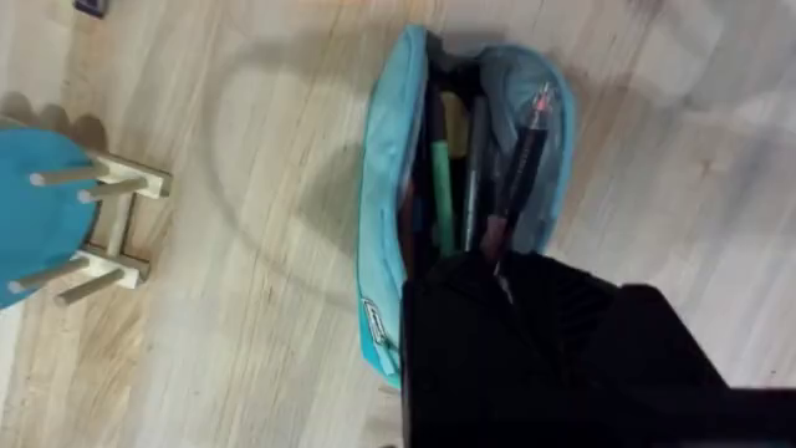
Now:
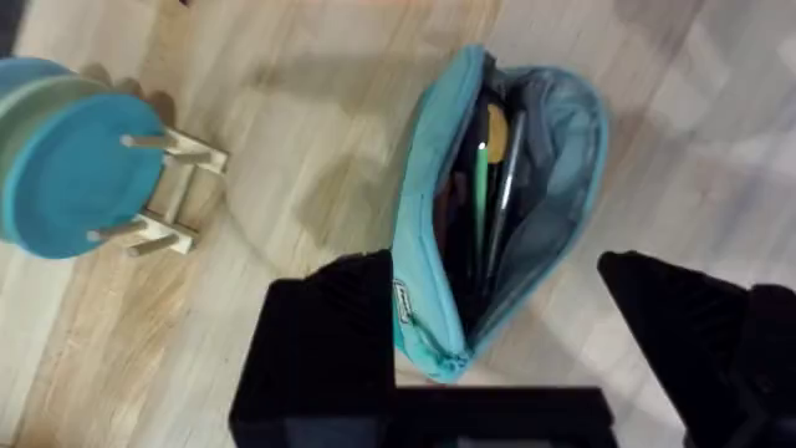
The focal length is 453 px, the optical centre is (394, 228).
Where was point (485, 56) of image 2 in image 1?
[428, 38]
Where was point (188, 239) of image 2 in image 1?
[134, 272]
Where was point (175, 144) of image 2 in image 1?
[108, 172]
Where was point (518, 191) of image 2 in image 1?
[488, 185]
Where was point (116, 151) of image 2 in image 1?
[32, 191]
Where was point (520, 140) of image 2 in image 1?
[483, 129]
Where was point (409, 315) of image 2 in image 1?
[383, 336]
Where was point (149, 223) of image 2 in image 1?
[91, 259]
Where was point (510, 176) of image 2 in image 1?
[474, 171]
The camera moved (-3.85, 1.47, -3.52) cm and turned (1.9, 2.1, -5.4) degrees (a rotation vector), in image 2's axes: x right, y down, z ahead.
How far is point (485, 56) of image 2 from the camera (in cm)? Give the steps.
Same point in image 1: (428, 38)
Lens distortion: small
Corrected for the turn = (428, 38) rotated by (-1.9, -2.1, 5.4) degrees = (428, 59)
Disparity in x = 428 - 485 = -57 px
Pixels from centre = 428 - 394 = 34 px
Depth = (focal length × move right - pixels from centre × move ahead) / disparity = (453 × (-3.85) - 34 × (-3.52)) / (-57) = (-1744.05 - (-119.68)) / (-57) = -1624.37 / (-57) = 28.5 cm
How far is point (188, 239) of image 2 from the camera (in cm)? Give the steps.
Same point in image 1: (134, 272)
Lens distortion: small
Corrected for the turn = (134, 272) rotated by (-1.9, -2.1, 5.4) degrees = (107, 262)
Disparity in x = 107 - 188 = -81 px
Pixels from centre = 107 - 394 = -287 px
Depth = (focal length × move right - pixels from centre × move ahead) / disparity = (453 × (-3.85) - (-287) × (-3.52)) / (-81) = (-1744.05 - 1010.24) / (-81) = -2754.29 / (-81) = 34.0 cm
